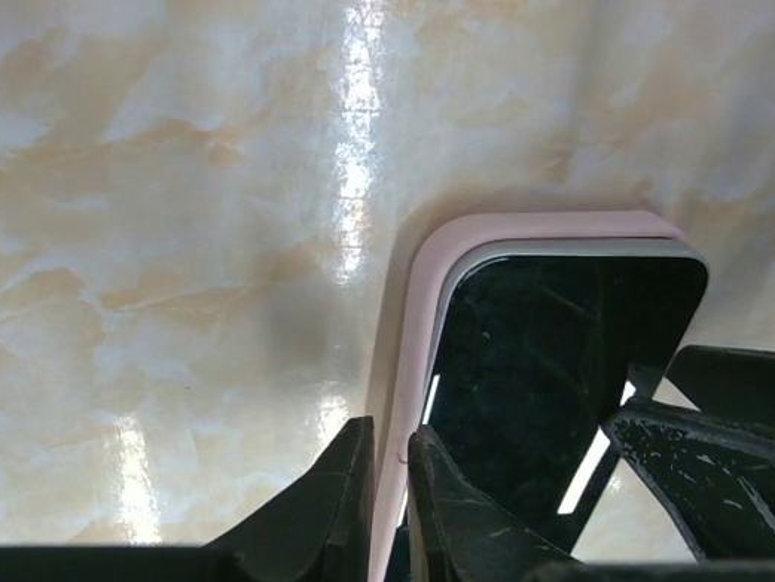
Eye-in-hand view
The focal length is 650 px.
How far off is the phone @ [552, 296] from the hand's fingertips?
From the end effector fingertips to the phone @ [552, 296] it is 5.0 cm.
